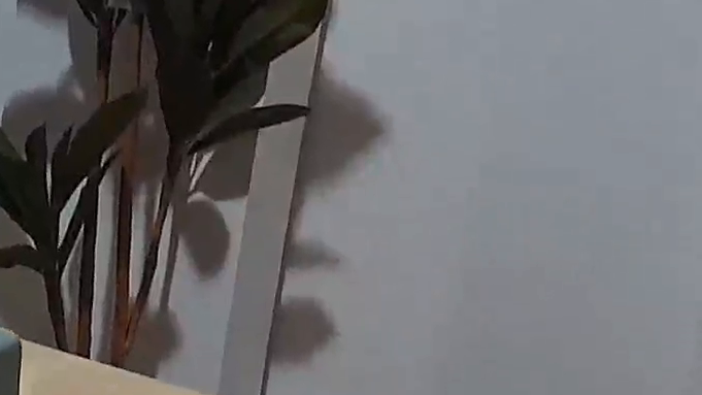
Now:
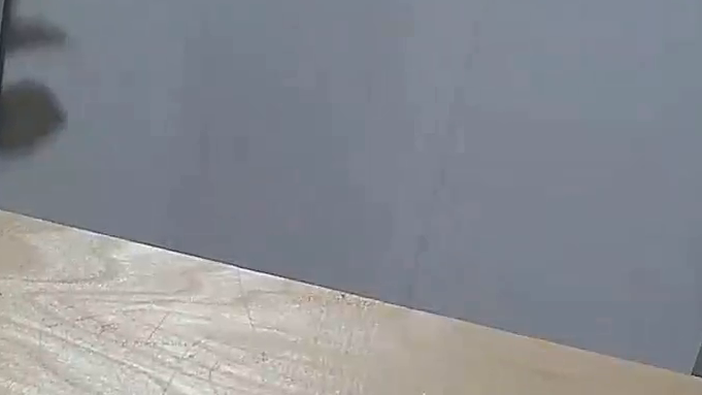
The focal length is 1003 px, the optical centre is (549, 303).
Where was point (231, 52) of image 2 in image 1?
[490, 271]
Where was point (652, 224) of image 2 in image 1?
out of view
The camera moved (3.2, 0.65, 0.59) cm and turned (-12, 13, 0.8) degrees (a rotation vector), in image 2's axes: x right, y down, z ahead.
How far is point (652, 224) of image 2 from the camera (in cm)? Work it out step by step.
Same point in image 1: out of view, so can't triangulate
Depth by eye ≈ 165.0 cm
